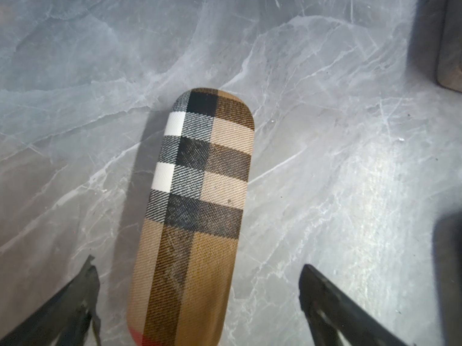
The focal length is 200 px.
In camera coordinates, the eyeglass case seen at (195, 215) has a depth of 5 inches.
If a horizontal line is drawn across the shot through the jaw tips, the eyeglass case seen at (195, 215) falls above it.
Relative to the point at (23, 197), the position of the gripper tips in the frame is lower.
